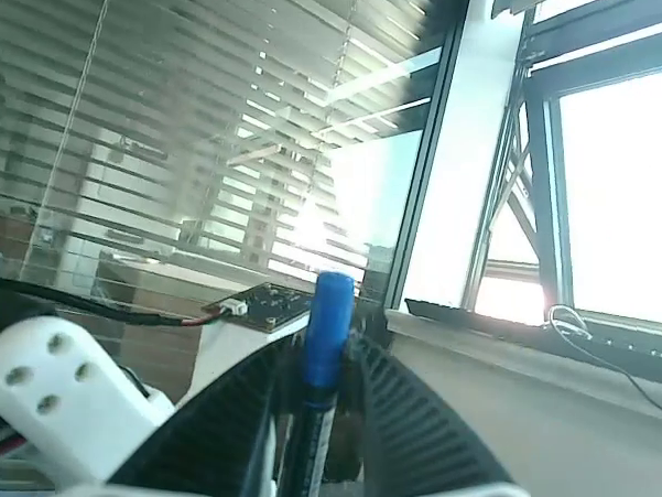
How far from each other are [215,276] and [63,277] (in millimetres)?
180

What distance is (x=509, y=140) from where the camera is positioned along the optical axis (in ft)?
3.014

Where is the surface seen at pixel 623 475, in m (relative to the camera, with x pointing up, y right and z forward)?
(-0.211, 0.272, 0.451)

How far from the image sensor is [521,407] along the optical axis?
557mm

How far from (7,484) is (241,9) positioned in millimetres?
642

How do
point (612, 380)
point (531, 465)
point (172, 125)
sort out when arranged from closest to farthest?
point (612, 380) < point (531, 465) < point (172, 125)

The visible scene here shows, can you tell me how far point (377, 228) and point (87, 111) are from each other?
44.3cm

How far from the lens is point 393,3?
2.607ft

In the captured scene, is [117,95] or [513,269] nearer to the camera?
[117,95]

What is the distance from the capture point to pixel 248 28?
2.246 ft

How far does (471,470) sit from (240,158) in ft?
2.137

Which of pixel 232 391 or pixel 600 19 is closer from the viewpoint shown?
pixel 232 391

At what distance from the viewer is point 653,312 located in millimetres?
781

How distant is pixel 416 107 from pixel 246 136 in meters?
0.310

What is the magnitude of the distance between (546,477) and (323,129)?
543mm

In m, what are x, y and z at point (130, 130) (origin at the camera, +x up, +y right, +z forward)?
(0.144, -0.245, 0.620)

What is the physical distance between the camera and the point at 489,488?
0.076m

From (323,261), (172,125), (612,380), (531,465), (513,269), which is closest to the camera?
(612,380)

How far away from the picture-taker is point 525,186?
3.299 feet

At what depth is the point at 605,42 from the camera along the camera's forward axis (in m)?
0.775

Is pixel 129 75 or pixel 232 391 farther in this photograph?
pixel 129 75

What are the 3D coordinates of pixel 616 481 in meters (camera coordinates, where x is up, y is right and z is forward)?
(-0.218, 0.268, 0.455)

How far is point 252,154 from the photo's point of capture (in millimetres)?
704
